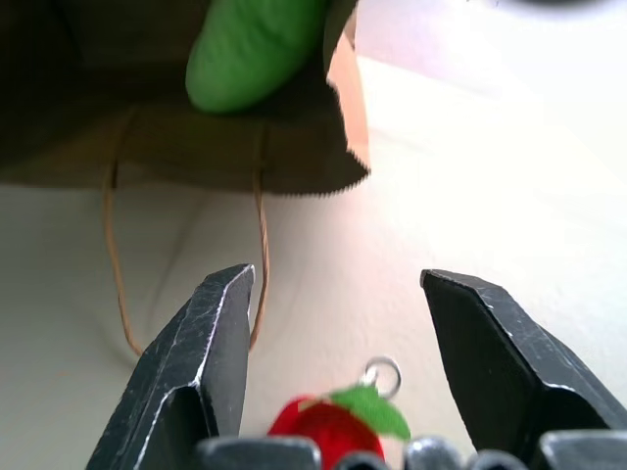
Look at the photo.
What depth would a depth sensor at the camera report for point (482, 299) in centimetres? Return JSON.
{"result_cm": 7.4}

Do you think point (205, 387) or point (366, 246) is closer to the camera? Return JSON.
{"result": "point (205, 387)"}

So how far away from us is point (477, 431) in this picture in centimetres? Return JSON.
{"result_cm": 7.4}

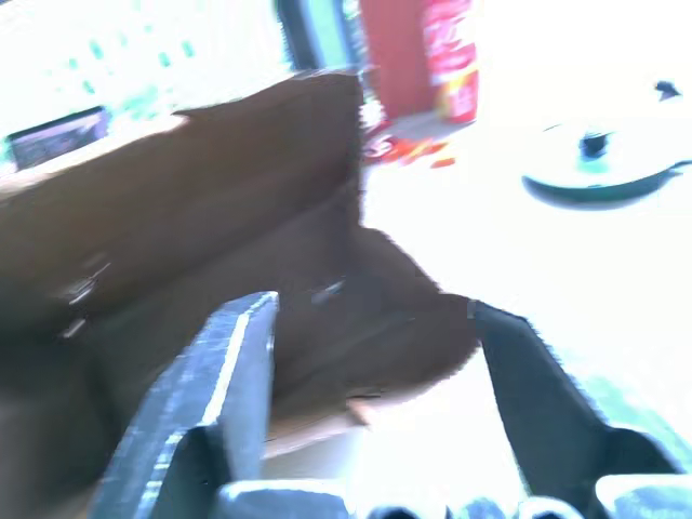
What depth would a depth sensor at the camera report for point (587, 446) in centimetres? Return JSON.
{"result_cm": 6.2}

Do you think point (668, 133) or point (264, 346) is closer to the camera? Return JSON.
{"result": "point (264, 346)"}

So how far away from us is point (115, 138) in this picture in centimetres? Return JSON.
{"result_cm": 17.0}

